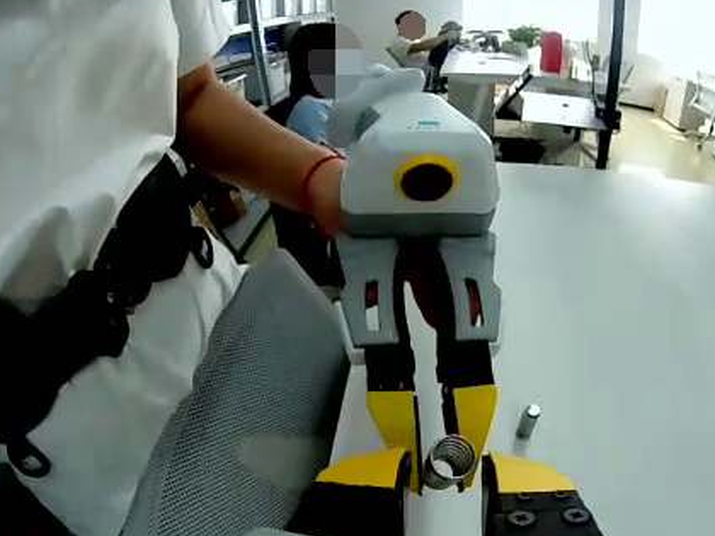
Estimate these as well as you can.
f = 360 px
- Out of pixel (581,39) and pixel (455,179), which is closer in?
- Pixel (455,179)
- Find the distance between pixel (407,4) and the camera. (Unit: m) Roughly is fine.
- 3.4m
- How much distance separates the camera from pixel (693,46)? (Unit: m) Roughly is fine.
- 2.3m
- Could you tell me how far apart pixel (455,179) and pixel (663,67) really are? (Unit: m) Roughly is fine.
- 5.0m
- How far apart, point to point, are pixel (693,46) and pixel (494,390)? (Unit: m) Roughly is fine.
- 5.2m
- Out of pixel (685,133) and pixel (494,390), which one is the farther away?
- Pixel (685,133)
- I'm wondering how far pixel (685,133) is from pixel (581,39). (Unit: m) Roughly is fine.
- 1.7m
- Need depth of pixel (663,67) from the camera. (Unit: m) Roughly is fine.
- 2.7m
